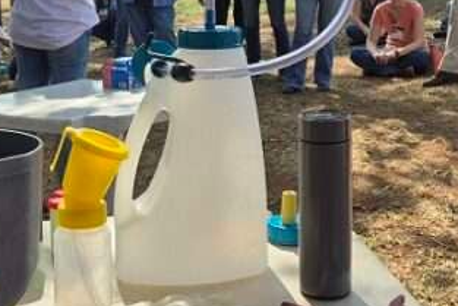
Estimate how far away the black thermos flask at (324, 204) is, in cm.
118.9
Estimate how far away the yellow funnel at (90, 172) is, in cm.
102.6
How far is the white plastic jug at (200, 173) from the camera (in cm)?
116.5
